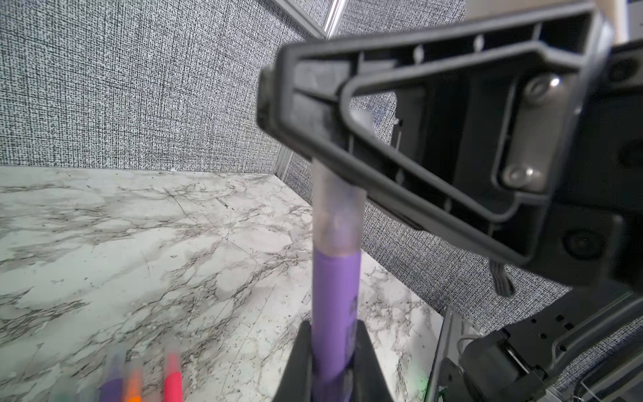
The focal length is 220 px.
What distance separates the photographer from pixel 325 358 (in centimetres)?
6.7

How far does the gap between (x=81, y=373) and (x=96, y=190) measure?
0.29 meters

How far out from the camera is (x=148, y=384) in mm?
221

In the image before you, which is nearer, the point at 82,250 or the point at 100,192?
the point at 82,250

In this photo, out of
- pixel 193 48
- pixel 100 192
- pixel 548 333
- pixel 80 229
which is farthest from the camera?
pixel 193 48

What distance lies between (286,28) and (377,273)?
2.329 ft

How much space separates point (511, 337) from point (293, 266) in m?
0.35

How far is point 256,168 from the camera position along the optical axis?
73.9 centimetres

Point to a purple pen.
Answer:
(336,288)

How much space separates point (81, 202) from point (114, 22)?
1.068 ft

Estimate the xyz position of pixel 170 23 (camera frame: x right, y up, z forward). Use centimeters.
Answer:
(-34.0, 36.4, 48.1)

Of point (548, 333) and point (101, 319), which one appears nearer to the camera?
point (101, 319)

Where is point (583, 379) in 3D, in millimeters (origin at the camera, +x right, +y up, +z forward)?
(544, -350, 477)

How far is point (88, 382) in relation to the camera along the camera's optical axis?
0.662ft

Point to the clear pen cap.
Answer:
[336, 212]

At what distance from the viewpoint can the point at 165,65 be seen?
50.8cm

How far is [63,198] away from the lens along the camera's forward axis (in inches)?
13.41

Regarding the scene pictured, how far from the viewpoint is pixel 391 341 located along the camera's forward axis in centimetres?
40.6

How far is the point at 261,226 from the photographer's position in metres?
0.50
